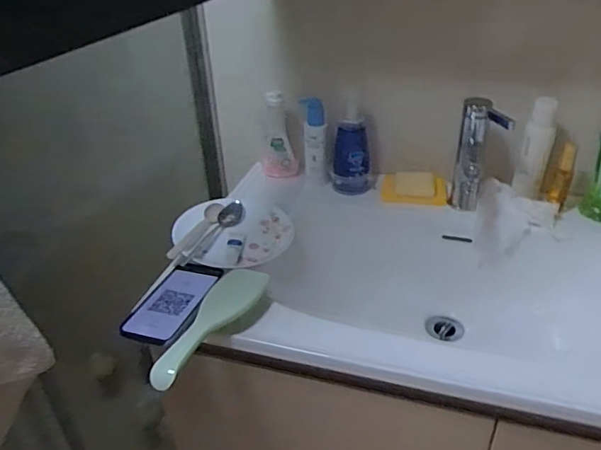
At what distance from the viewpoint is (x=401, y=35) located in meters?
0.904

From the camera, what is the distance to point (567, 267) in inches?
32.47

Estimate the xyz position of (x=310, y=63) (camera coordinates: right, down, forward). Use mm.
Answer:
(17, -273, 888)

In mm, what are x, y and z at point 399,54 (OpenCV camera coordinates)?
(172, -297, 914)

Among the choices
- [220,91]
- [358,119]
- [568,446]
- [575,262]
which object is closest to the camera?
[568,446]

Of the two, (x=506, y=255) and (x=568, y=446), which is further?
(x=506, y=255)

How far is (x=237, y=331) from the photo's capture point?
65.8 cm

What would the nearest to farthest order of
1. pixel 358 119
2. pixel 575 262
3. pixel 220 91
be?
pixel 575 262
pixel 358 119
pixel 220 91

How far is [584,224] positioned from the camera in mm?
844

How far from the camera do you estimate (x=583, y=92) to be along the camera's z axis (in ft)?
2.534

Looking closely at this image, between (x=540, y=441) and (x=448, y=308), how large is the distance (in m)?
0.236

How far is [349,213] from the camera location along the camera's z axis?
2.989ft

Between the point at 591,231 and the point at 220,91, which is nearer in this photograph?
the point at 591,231

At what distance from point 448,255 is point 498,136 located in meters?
0.214

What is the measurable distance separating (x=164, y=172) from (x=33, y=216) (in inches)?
14.17

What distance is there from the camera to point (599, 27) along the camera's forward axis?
0.718m

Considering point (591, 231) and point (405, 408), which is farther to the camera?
point (405, 408)

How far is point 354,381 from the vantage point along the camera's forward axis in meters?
0.679

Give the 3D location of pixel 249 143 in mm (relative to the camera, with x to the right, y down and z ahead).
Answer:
(-110, -176, 1140)

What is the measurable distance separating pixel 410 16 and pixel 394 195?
305 millimetres

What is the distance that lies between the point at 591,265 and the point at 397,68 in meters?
0.451

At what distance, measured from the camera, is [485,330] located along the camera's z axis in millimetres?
861

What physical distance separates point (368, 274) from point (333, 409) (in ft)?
1.377
